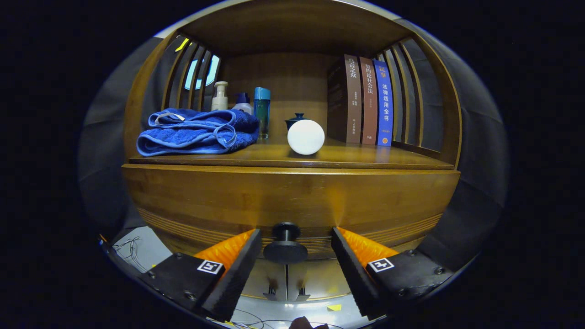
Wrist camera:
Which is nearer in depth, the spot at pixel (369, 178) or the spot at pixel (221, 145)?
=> The spot at pixel (369, 178)
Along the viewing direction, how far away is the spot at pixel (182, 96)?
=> 23 centimetres
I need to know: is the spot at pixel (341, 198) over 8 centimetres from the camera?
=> Yep
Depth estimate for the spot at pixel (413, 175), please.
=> 12 centimetres
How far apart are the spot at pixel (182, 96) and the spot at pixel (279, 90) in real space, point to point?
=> 30 centimetres
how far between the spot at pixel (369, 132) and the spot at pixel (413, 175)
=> 21 centimetres
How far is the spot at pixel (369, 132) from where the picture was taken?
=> 30 centimetres
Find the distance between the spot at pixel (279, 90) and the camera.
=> 41 centimetres
